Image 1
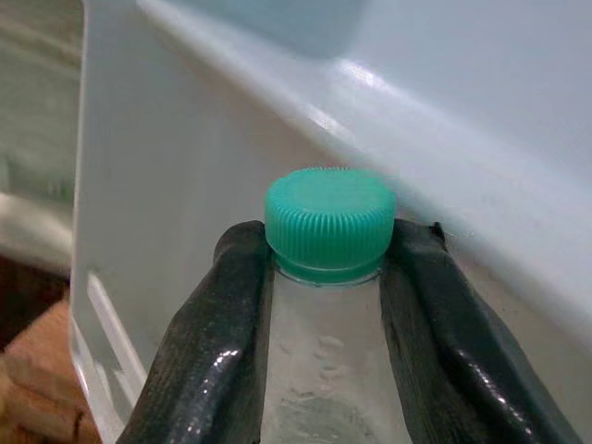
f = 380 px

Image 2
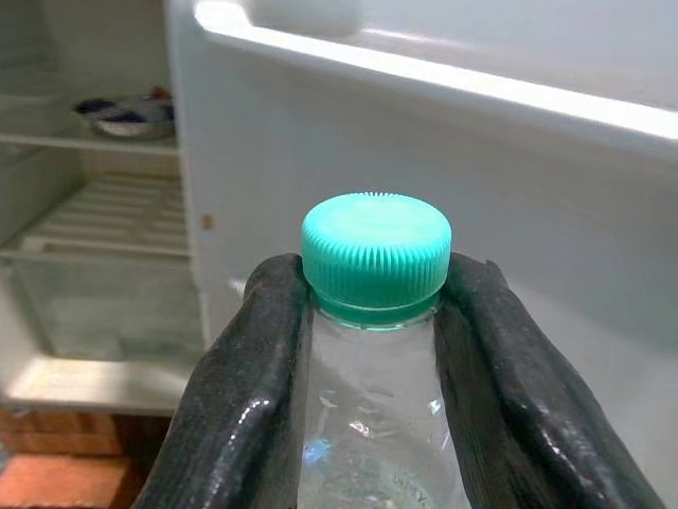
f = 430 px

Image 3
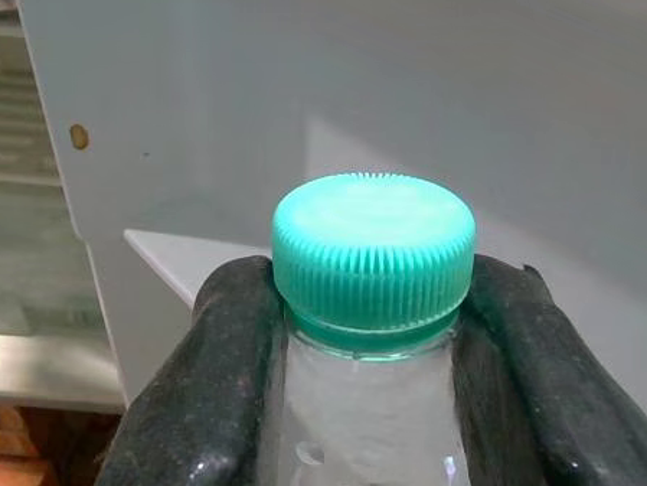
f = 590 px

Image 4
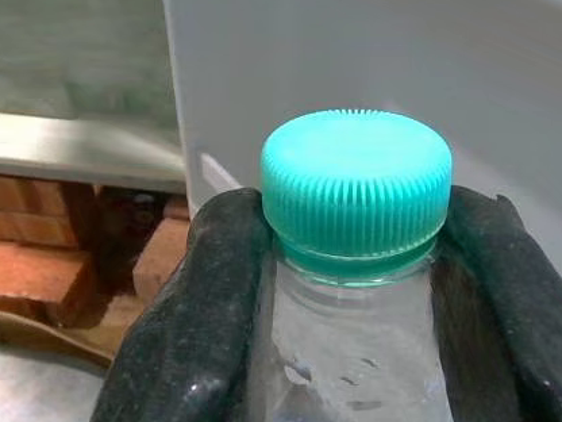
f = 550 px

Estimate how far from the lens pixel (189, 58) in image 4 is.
Roughly 38.2 centimetres
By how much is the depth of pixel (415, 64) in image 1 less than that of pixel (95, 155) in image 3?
16.9 centimetres
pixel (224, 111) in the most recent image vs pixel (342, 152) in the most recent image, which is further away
Pixel (224, 111) in the most recent image
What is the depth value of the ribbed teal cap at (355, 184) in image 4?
Roughly 7.2 centimetres
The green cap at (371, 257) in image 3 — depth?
Roughly 7.2 centimetres
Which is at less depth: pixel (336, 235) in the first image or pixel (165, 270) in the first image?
Pixel (336, 235) in the first image
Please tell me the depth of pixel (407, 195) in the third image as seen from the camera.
Roughly 8.6 centimetres
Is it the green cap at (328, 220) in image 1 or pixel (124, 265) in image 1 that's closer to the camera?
The green cap at (328, 220) in image 1
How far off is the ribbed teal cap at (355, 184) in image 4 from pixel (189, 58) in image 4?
Roughly 33.6 centimetres
